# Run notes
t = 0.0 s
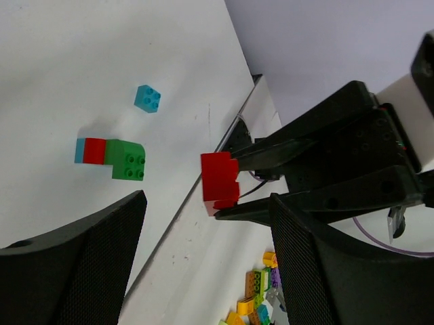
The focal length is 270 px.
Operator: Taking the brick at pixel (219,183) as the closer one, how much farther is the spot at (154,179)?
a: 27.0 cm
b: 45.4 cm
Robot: a
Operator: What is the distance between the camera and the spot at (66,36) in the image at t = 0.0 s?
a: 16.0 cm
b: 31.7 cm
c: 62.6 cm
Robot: b
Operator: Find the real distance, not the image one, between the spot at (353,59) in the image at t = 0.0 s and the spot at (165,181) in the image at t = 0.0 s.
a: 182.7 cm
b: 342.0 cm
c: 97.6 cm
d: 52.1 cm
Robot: d
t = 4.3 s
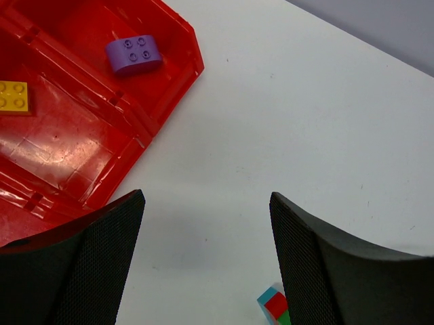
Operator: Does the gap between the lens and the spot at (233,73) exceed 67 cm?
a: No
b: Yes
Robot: a
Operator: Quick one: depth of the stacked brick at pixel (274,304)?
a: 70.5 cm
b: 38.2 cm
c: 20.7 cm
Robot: b
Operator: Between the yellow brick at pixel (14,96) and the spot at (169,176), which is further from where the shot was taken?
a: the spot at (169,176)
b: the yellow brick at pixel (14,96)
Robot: a
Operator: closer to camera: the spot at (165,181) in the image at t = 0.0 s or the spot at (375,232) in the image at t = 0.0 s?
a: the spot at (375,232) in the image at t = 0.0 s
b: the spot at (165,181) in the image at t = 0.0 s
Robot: b
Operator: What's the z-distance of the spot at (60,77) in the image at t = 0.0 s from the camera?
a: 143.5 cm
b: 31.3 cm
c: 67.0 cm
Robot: b
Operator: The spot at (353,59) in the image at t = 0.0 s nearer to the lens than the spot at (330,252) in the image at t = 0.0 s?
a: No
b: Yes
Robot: a
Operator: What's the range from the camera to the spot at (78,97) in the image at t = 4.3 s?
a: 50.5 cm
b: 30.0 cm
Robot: b
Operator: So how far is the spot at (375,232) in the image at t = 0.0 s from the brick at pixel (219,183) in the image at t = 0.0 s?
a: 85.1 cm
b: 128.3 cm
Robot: b
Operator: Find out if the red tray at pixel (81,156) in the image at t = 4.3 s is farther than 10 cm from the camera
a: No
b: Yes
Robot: b
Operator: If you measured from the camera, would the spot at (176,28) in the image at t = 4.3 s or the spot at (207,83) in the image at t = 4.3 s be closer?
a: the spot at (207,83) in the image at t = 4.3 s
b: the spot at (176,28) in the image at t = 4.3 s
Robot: b
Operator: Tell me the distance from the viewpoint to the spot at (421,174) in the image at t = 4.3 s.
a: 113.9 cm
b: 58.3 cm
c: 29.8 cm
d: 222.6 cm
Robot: b
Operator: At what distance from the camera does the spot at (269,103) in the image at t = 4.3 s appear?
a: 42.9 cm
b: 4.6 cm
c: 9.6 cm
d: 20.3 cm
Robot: a
